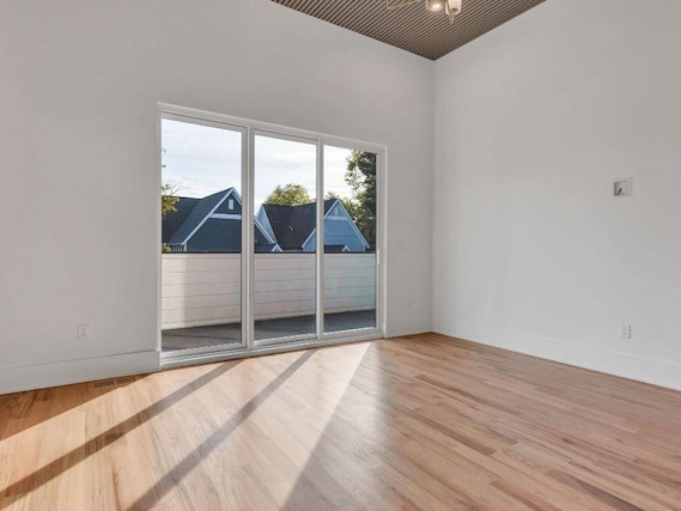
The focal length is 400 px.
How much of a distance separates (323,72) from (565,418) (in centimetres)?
392

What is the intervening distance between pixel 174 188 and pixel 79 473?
2.45 meters

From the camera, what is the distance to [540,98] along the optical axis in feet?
13.8

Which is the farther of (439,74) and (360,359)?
(439,74)

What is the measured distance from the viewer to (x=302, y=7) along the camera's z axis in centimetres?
422

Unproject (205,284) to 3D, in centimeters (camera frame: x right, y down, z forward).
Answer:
(-131, 28, 386)

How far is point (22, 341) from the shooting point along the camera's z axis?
2947mm

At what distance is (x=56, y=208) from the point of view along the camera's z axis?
121 inches

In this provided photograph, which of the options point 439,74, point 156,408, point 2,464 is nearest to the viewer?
point 2,464

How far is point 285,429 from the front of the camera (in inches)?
94.4

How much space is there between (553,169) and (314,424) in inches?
133

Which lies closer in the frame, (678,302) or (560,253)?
(678,302)

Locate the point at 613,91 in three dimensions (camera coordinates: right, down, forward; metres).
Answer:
(2.40, -1.44, 3.65)

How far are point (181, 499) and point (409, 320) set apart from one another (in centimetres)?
381

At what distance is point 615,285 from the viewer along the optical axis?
143 inches

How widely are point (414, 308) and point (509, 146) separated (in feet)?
7.22

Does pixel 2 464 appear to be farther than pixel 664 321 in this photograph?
No

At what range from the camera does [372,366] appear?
12.3 feet

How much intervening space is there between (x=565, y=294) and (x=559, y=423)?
1758mm

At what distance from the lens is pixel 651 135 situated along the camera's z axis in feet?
11.2

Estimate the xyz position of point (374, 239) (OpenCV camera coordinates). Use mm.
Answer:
(405, -190, 4982)

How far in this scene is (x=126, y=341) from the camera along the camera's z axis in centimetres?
335

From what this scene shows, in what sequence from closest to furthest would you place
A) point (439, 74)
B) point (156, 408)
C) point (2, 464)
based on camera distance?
point (2, 464) → point (156, 408) → point (439, 74)
